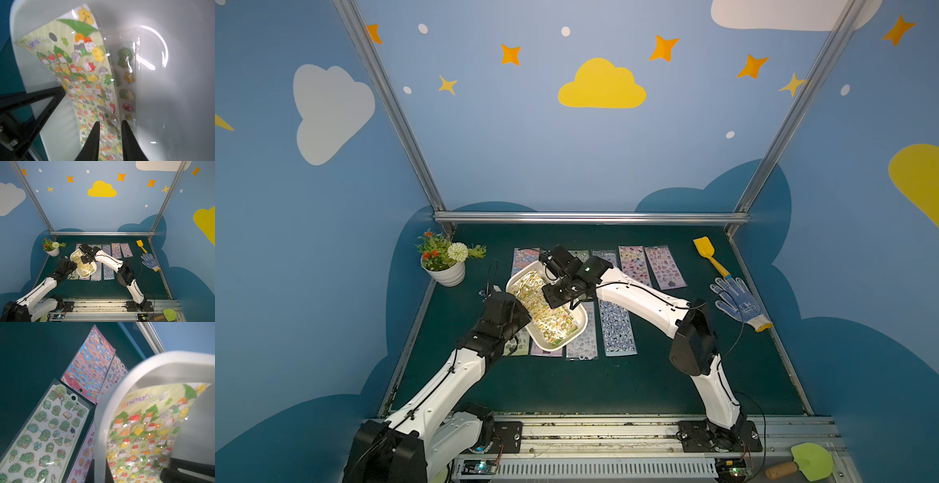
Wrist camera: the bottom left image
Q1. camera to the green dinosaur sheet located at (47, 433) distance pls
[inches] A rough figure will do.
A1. 6 in.

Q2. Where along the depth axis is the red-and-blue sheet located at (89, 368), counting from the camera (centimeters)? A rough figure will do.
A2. 24 cm.

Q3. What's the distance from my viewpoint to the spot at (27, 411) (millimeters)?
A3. 137 mm.

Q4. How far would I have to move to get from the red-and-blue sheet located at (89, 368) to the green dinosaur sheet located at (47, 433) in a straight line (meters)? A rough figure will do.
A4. 0.17 m.

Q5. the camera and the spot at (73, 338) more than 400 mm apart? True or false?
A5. False.

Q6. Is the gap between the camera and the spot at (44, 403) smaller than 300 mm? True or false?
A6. True.

